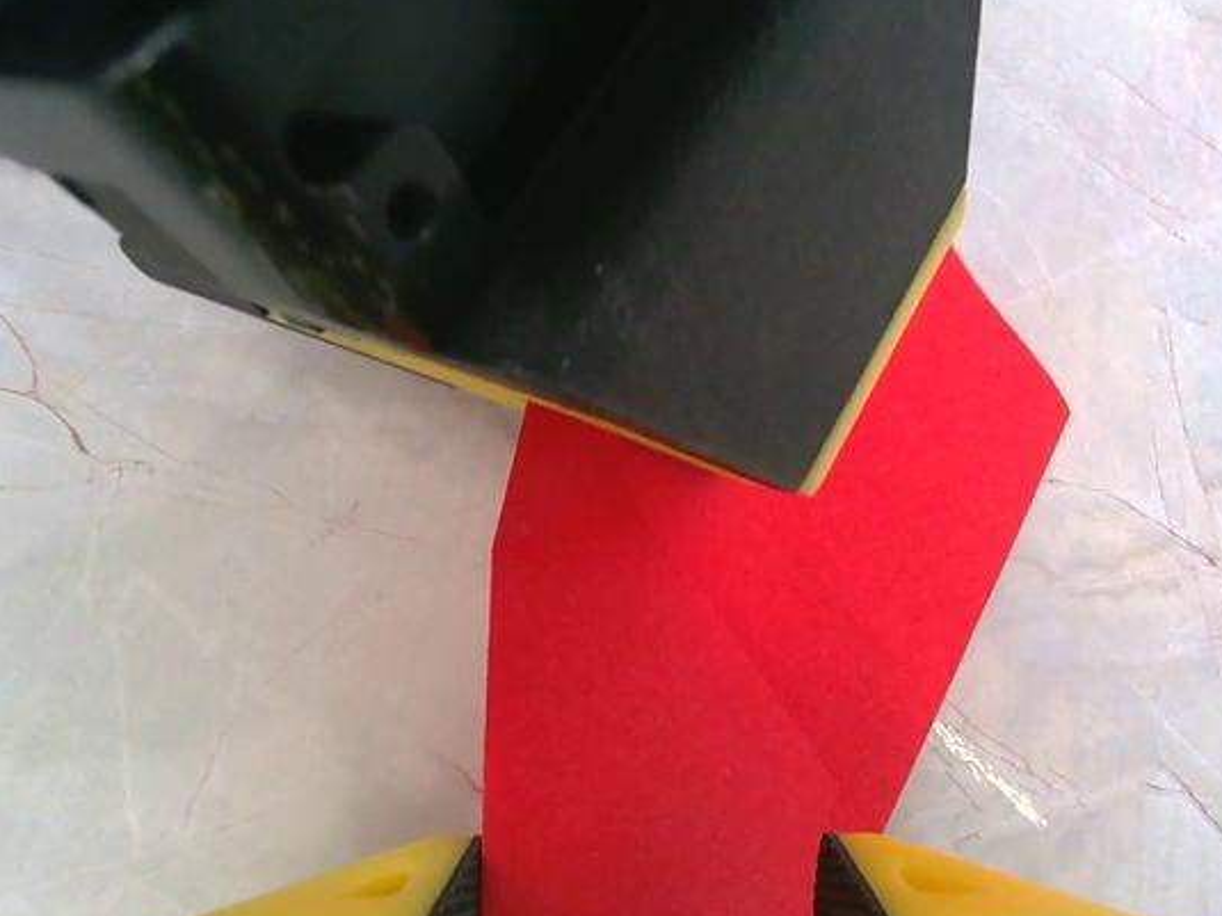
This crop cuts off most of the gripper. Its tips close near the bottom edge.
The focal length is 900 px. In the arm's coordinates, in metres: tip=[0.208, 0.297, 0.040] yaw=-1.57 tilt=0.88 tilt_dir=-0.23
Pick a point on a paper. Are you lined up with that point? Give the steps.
Paper: at (677, 718)
Where the gripper would land if lowered straight down: (602, 883)
Error right in the picture ≈ 0.010 m
Error up in the picture ≈ 0.021 m
Picture right, in the arm's axes = (cos(yaw), sin(yaw)) = (cos(-1.57), sin(-1.57)) = (0.001, -1.000)
Picture up, in the arm's axes = (-sin(yaw), cos(yaw)) = (1.000, 0.001)
Move = error right × picture right + error up × picture up = 0.010 × (0.001, -1.000) + 0.021 × (1.000, 0.001) = (0.021, -0.010) m
New position = tip + move = (0.208, 0.297) + (0.021, -0.010) = (0.229, 0.287) m
Distance to move = √(0.021² + (-0.010)²) = 0.023 m
Lined up (within 0.02 m)? 0.023 ≥ 0.02, so no
